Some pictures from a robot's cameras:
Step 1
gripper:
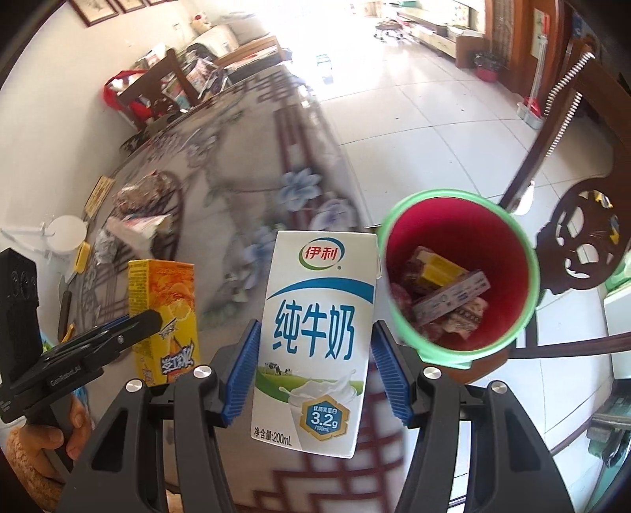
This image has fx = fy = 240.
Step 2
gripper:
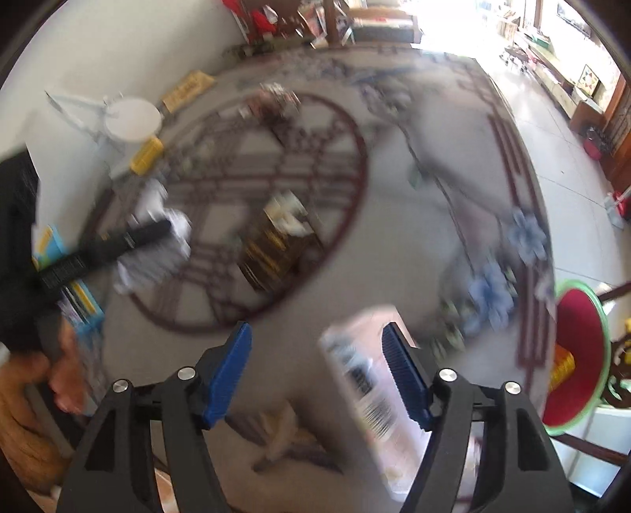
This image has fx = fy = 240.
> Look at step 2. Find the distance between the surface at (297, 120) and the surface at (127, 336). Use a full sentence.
Between the surface at (297, 120) and the surface at (127, 336), the distance is 41.0 centimeters.
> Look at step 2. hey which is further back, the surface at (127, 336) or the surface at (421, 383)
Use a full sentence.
Comparing the surface at (127, 336) with the surface at (421, 383), the object at greater depth is the surface at (127, 336).
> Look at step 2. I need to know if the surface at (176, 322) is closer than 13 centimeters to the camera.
no
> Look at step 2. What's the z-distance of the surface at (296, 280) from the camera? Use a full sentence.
From the lens, the surface at (296, 280) is about 23.4 centimeters away.
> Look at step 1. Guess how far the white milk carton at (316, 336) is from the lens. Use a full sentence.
Looking through the camera, the white milk carton at (316, 336) is about 10.1 centimeters away.
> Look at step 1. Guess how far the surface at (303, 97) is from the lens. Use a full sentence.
The range from the camera to the surface at (303, 97) is 37.6 centimeters.
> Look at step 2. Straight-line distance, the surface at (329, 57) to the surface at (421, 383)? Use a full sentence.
Measured point to point, the surface at (329, 57) and the surface at (421, 383) are 57.6 centimeters apart.
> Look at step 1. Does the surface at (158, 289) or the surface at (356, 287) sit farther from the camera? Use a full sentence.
Of the surface at (158, 289) and the surface at (356, 287), the more distant from the viewpoint is the surface at (158, 289).
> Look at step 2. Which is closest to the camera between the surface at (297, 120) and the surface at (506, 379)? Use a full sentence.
From the camera's viewpoint, the closer of the surface at (297, 120) and the surface at (506, 379) is the surface at (506, 379).
